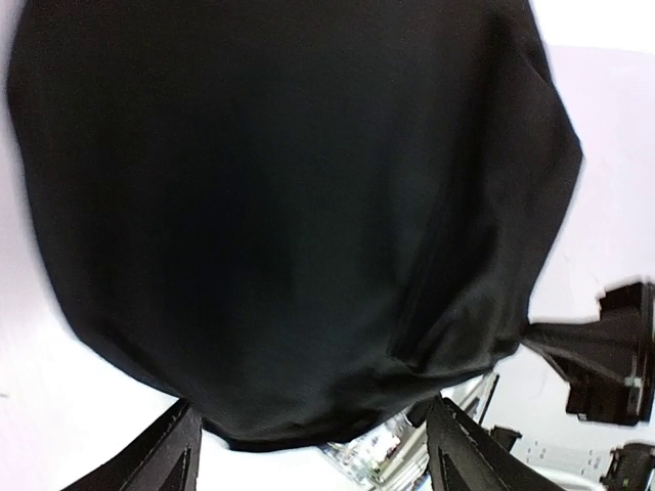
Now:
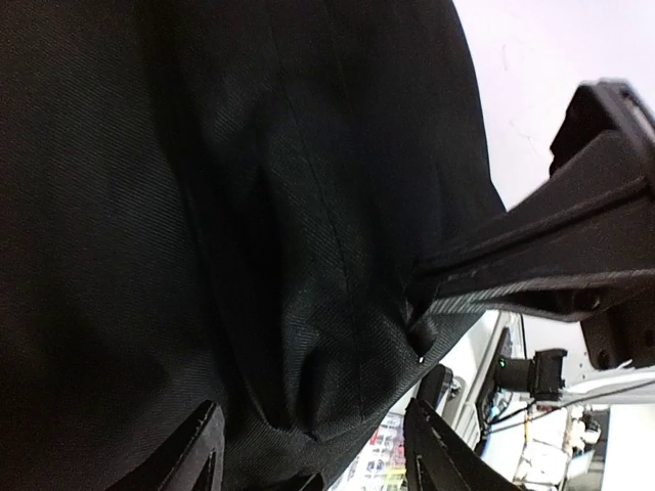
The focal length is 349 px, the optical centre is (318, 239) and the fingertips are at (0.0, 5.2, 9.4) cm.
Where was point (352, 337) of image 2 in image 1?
[476, 321]
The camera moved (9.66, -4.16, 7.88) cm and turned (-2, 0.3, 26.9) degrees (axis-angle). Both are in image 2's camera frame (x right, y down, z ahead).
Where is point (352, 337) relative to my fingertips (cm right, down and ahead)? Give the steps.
In image 1: (476, 321)
Lens distortion: too large to triangulate
Depth by eye: about 12.3 cm
Right of the camera = (x - centre x) * depth / focal length = (352 - 318) * 12.3 / 349 = 1.2 cm
Down from the camera = (y - centre y) * depth / focal length = (337 - 239) * 12.3 / 349 = 3.5 cm
From the fingertips = (right, down, depth) - fingertips = (1.2, 3.5, 12.3) - (0.0, 5.2, 9.4) = (1.2, -1.7, 2.9) cm
If I closed now, would that point be between the fingertips? no
